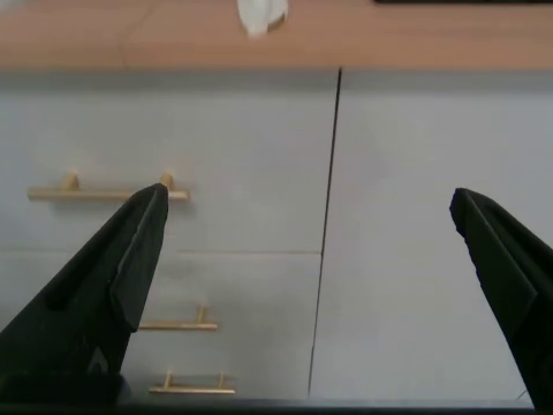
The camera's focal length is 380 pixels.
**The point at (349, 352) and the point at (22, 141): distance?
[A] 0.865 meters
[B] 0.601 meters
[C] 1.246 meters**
B

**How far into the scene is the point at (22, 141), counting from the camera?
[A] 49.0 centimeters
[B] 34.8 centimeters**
B

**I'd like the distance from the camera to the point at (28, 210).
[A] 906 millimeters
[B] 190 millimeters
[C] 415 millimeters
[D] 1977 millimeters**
C

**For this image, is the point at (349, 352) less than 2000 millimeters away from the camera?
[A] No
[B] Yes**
B

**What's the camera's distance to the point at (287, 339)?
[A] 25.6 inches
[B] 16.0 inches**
A

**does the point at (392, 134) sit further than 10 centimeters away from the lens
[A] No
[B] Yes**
B

